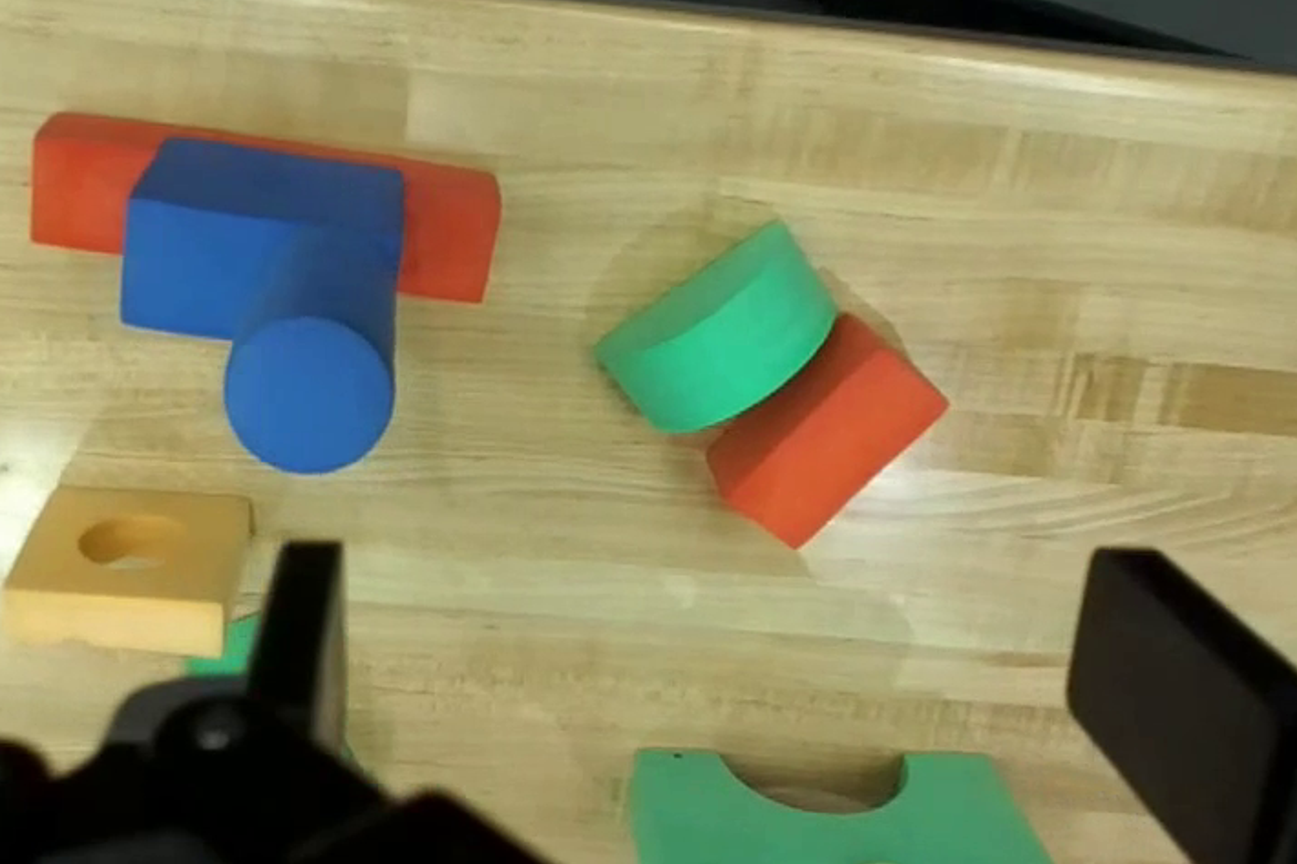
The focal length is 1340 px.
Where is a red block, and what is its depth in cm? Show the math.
Location: (802, 450)
Opposite edges: (742, 510), (901, 357)
Size in the image = √((901 - 742)² + (510 - 357)²) = 221 px
True size ≈ 7.6 cm
Depth = focal length × true size / size in the image = 1340 × 7.6 / 221 = 46.1 cm
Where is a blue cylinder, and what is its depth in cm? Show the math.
Location: (307, 377)
Opposite edges: (229, 349), (392, 354)
Size in the image = √((392 - 229)² + (354 - 349)²) = 163 px
True size ≈ 3.5 cm
Depth = focal length × true size / size in the image = 1340 × 3.5 / 163 = 28.8 cm
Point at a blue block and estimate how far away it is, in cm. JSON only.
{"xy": [225, 203], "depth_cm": 36.0}
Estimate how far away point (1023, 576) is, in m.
0.538
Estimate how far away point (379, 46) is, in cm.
44.6
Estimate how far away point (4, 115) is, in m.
0.453
